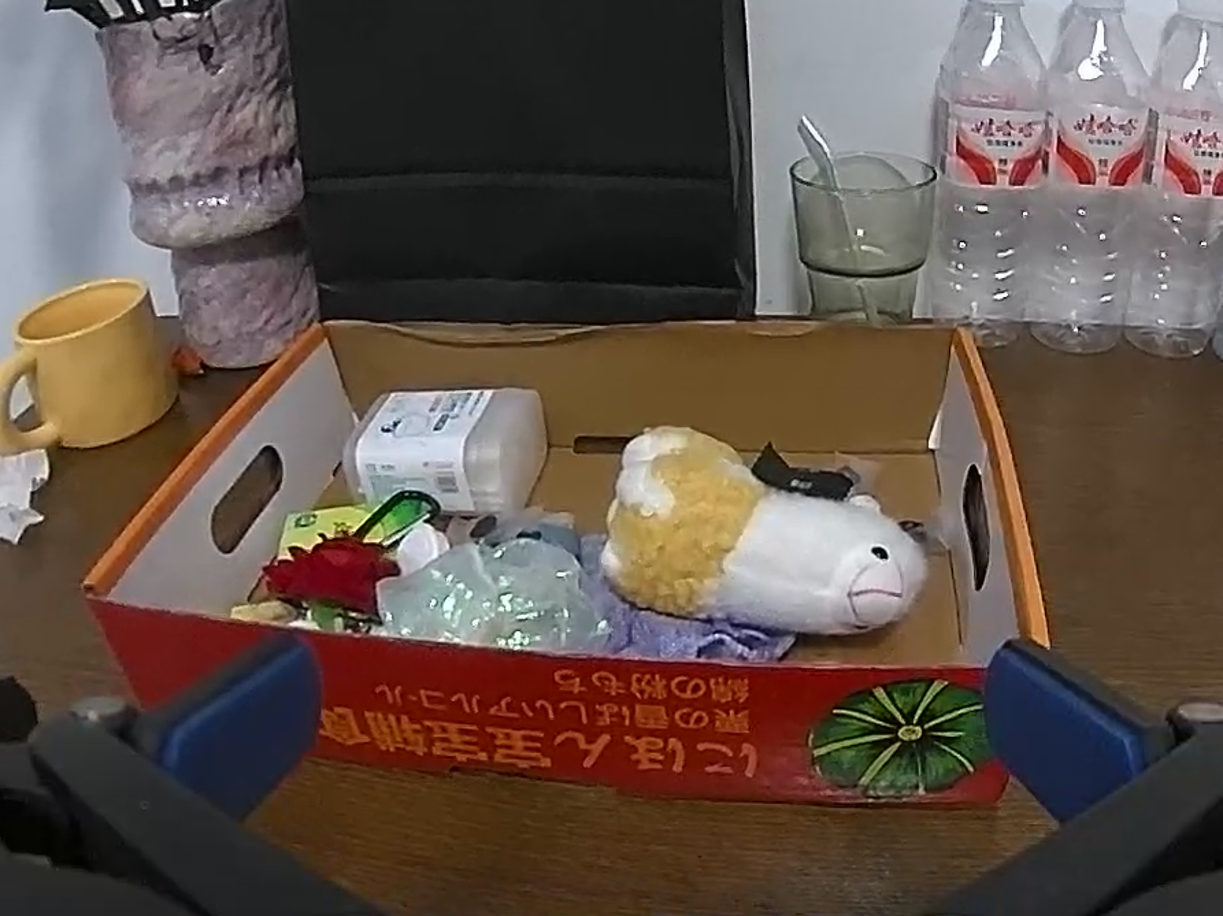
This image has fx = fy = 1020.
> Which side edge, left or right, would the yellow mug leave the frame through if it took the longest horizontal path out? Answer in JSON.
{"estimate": "right"}
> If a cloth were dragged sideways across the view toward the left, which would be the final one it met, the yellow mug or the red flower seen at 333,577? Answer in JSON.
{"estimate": "the yellow mug"}
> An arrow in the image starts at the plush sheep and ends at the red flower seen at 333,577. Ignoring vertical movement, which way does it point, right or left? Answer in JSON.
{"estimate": "left"}
